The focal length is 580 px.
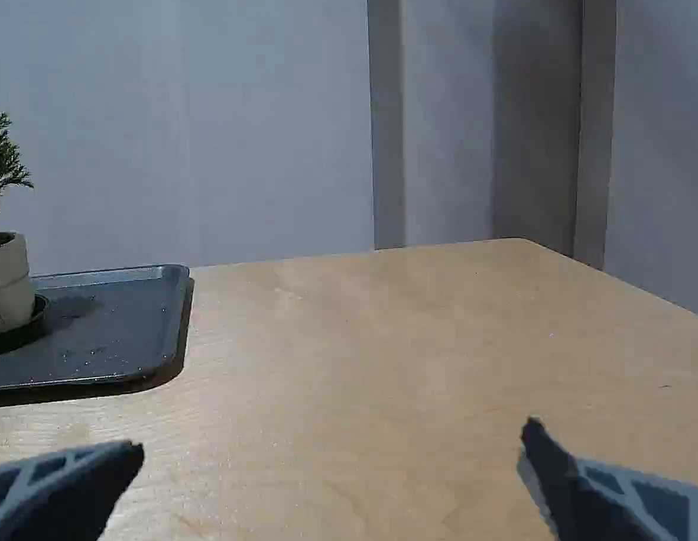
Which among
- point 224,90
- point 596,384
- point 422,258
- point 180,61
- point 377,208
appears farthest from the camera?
point 377,208

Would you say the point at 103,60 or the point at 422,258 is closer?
the point at 422,258

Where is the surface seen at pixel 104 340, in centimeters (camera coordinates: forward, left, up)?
(43.1, 18.9, -5.4)

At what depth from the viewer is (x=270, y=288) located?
0.563m

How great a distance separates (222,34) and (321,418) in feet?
4.631

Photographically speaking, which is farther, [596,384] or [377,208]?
[377,208]

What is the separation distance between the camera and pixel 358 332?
44.2cm

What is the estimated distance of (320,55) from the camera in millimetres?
1571

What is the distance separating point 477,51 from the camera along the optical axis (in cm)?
187.3

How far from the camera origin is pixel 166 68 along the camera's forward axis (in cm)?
165.6

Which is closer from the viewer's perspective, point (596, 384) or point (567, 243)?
point (596, 384)

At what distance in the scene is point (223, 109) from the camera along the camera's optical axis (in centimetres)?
154.9

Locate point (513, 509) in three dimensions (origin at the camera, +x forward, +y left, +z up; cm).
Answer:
(24.4, -7.2, -10.4)

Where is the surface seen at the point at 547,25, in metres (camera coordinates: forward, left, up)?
(1.906, -0.673, 0.829)

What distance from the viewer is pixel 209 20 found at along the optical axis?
148.3 cm

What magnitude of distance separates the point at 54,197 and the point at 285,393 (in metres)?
1.591

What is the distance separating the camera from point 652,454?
10.97 inches

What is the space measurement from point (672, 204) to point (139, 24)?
6.031 feet

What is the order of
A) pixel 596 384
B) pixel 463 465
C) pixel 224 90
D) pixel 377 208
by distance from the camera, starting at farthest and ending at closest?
pixel 377 208 → pixel 224 90 → pixel 596 384 → pixel 463 465

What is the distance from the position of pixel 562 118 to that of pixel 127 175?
1.473m

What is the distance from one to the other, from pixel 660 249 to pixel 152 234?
1.732m

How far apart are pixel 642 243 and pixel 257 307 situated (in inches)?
72.21

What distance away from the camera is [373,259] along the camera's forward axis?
641mm
